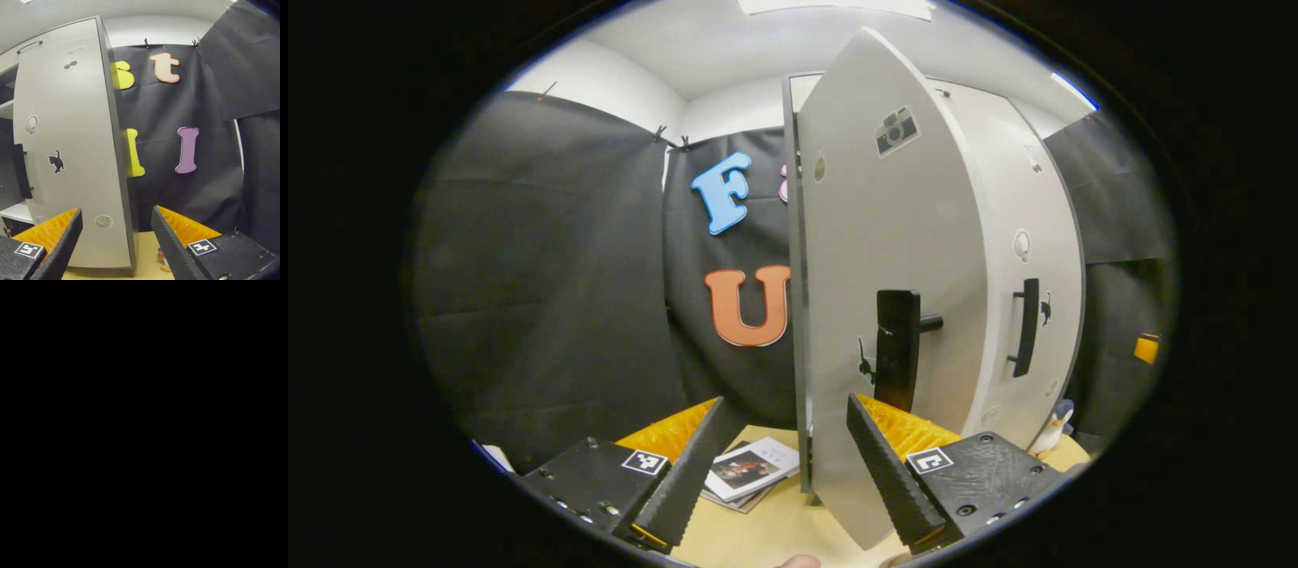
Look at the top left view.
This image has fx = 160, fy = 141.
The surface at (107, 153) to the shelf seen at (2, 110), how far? 46.1 centimetres.
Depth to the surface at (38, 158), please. 32.4 centimetres.
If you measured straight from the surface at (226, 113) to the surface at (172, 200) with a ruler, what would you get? 67.8 centimetres.
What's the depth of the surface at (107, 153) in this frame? 33.2 centimetres.
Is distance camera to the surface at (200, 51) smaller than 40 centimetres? No.
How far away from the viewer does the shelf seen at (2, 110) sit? 37.6 centimetres.
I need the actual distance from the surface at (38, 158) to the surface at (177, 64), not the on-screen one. 98.7 centimetres.
